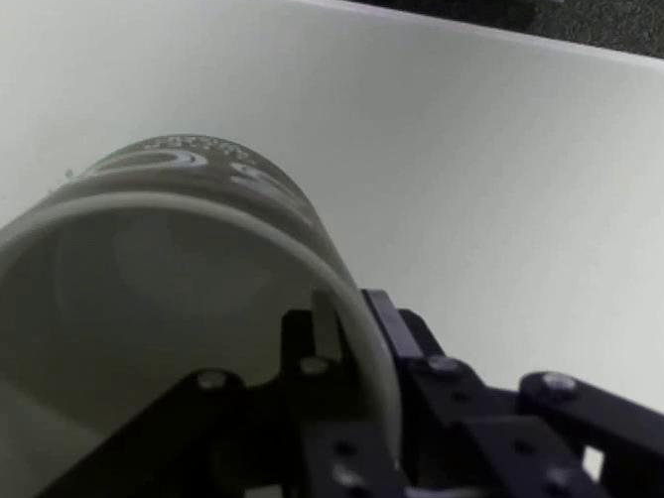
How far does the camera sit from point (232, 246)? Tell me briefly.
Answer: Maybe 21 cm.
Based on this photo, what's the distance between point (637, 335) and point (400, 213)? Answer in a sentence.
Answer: My estimate is 11 cm.
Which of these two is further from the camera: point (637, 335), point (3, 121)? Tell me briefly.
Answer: point (637, 335)
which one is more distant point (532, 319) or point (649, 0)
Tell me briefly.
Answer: Point (649, 0), I'd say.
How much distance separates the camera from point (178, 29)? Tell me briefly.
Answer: 24 cm, roughly.
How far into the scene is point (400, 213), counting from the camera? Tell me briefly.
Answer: Roughly 27 cm from the viewpoint.
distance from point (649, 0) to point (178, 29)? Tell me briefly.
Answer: About 114 cm, straight-line.
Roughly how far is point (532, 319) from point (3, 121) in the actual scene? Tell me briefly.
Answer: 22 cm
